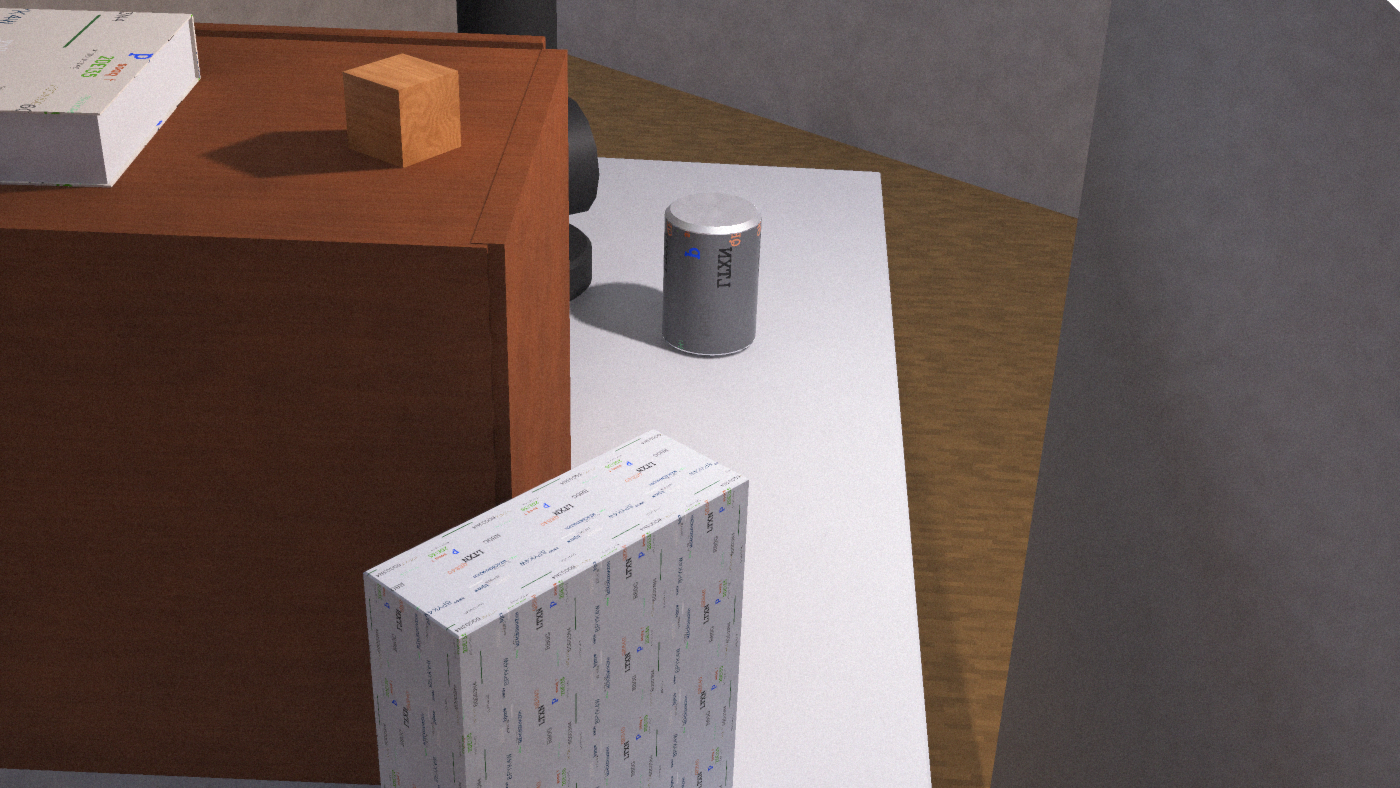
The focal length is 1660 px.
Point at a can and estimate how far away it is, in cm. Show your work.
Position in the image: (711, 274)
Opposite edges: (710, 356), (713, 193)
Apparent span = √((713 - 710)² + (356 - 193)²) = 163 px
Real span ≈ 12.5 cm
Distance = focal length · real span / apparent span = 1660 · 12.5 / 163 = 127.3 cm
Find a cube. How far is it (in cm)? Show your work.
Position in the image: (402, 109)
Opposite edges: (346, 114), (459, 106)
Apparent span = √((459 - 346)² + (114 - 106)²) = 113 px
Real span ≈ 5.4 cm
Distance = focal length · real span / apparent span = 1660 · 5.4 / 113 = 79.3 cm
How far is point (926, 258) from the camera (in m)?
3.623
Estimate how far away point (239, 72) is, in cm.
90.0
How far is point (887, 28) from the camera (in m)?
4.011
